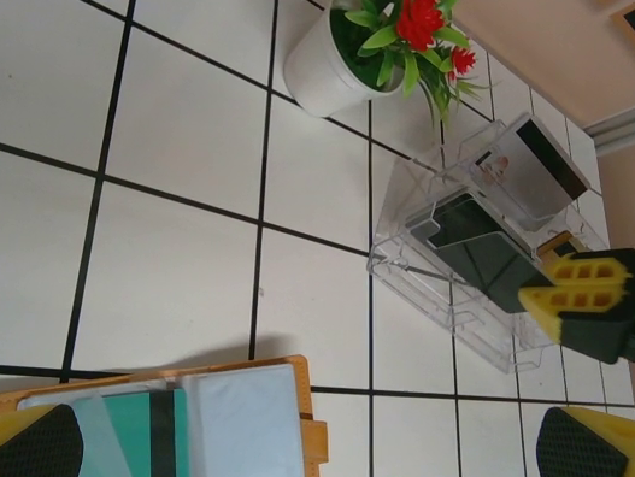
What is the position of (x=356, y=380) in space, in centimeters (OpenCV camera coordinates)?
(2.6, 9.7, 32.5)

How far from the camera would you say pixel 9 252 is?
0.21m

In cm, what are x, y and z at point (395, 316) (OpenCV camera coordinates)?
(6.0, 6.0, 36.5)

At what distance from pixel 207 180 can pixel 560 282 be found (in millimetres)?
233

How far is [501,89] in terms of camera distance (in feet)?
1.91

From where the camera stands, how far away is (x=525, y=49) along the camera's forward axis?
24.79 inches

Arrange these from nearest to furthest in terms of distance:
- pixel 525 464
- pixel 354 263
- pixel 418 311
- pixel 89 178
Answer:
pixel 89 178, pixel 354 263, pixel 418 311, pixel 525 464

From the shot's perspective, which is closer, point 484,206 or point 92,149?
point 92,149

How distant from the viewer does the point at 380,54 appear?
1.012 feet

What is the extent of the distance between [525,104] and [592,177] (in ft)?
0.62

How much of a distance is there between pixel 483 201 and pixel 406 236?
3.12 inches

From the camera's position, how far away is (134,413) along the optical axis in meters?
0.22

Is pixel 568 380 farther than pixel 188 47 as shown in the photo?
Yes

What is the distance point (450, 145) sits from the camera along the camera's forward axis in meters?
0.47

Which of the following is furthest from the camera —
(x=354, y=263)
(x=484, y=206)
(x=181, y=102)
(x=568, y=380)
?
(x=568, y=380)

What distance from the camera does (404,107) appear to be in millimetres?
439

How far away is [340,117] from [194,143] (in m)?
0.14

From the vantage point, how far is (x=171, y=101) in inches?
11.14

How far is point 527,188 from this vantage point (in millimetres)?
360

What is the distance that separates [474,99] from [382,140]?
18.3 cm

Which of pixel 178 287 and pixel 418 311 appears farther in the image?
pixel 418 311

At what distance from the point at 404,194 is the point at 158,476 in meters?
0.28

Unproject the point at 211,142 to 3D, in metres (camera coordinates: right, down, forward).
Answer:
(-0.065, -0.059, 0.294)
